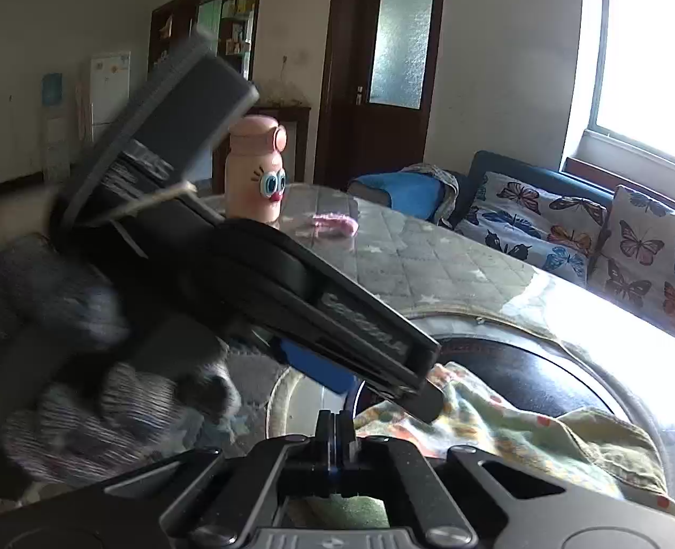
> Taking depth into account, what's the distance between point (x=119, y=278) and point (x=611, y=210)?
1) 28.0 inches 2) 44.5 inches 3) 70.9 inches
3)
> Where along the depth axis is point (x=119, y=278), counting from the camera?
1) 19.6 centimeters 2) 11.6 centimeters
2)
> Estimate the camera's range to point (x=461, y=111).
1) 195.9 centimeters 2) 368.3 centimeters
1)
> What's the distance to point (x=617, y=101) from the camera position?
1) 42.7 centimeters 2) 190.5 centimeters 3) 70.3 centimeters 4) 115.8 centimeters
2)
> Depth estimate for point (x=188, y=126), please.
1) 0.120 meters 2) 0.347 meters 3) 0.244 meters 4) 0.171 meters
1)
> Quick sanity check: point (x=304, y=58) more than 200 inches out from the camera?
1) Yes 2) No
2)
